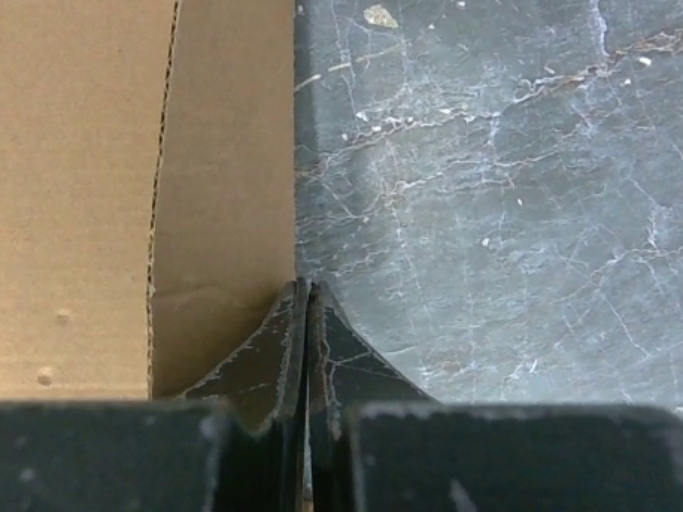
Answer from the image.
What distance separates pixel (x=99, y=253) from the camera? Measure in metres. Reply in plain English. The scene depth at pixel (x=99, y=253) is 0.164 m.
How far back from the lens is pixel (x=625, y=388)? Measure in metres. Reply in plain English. The distance between the lens and pixel (x=625, y=388) is 0.207 m.
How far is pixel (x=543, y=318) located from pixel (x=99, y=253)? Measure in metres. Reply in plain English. Straight-line distance, pixel (x=543, y=318) to pixel (x=99, y=253): 0.141 m.
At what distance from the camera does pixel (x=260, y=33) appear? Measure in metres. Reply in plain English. The picture puts pixel (x=260, y=33) at a depth of 0.152 m.
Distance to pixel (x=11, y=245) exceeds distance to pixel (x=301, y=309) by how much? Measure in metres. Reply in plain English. Relative to pixel (x=301, y=309), pixel (x=11, y=245) is further back by 0.040 m.
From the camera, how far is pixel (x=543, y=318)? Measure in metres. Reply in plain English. From the lens, pixel (x=543, y=318) is about 0.194 m away.
